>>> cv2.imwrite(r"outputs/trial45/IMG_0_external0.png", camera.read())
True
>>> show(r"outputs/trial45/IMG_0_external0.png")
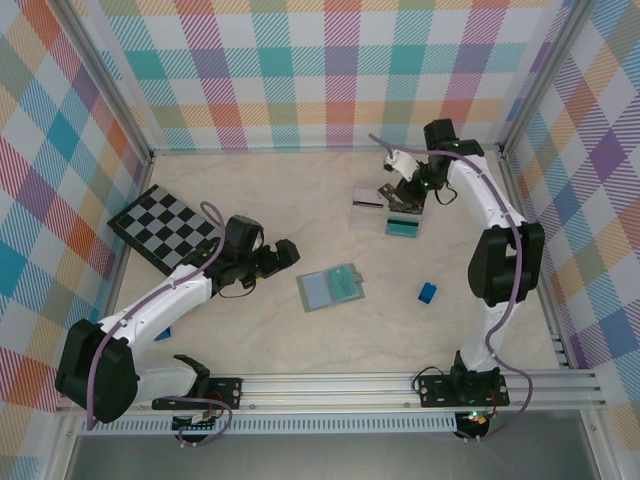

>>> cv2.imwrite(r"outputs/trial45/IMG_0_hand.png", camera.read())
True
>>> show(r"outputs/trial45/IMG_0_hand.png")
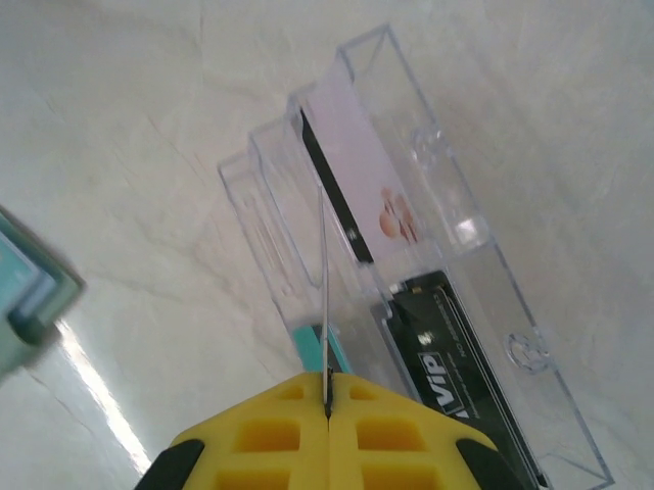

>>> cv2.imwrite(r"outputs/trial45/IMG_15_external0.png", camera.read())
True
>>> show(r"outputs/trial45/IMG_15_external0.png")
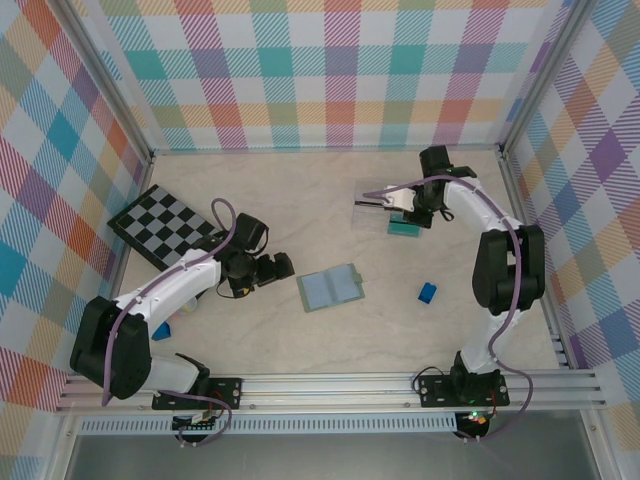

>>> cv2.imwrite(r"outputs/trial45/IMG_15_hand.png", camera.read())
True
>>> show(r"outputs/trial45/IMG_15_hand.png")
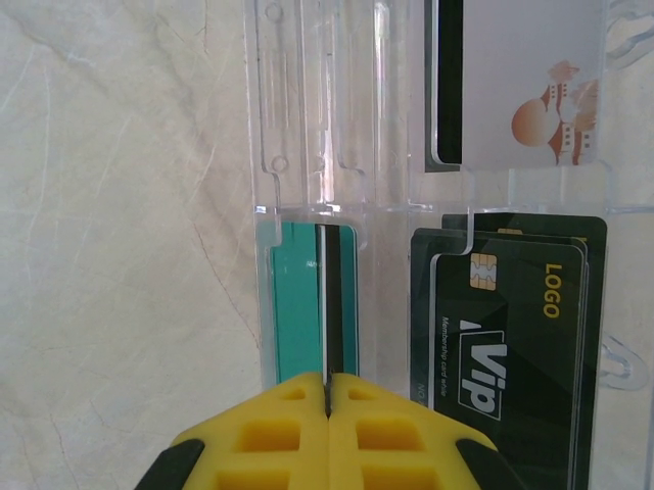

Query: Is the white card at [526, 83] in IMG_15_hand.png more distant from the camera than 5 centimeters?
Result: yep
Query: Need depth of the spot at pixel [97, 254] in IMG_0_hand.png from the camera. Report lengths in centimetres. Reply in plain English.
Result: The spot at pixel [97, 254] in IMG_0_hand.png sits about 25 centimeters away.
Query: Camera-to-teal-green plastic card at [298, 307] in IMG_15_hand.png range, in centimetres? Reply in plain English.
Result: 15 centimeters or so.
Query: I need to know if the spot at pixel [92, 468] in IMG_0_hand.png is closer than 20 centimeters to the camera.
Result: nope
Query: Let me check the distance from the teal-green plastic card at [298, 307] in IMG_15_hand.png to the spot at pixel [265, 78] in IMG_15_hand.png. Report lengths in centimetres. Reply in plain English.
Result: About 10 centimeters.
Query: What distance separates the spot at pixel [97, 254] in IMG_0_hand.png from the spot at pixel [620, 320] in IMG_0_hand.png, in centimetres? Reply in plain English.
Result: roughly 33 centimeters
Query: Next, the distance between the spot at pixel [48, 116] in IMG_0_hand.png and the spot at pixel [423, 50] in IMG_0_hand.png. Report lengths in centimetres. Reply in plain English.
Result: That's roughly 25 centimeters.
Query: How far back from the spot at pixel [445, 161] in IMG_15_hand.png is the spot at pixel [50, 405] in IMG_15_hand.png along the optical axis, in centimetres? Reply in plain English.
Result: Around 3 centimeters deeper.
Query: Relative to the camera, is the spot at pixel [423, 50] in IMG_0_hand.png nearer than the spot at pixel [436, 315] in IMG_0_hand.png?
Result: nope
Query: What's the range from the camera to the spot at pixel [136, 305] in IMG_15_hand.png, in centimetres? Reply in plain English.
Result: I'd estimate 17 centimeters.
